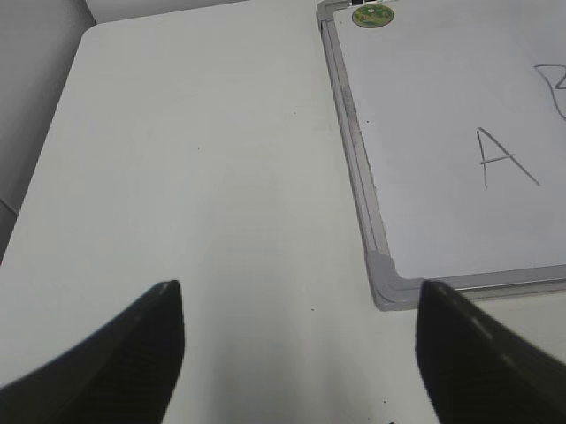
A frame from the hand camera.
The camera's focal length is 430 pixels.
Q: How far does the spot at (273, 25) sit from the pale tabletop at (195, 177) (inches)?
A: 11.1 in
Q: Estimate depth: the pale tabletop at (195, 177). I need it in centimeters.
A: 46.3 cm
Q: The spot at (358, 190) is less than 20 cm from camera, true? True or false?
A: false
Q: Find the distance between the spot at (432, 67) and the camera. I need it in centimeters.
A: 51.4 cm
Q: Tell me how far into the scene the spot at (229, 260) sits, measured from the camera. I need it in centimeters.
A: 39.8 cm
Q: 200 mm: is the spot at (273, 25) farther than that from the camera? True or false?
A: true
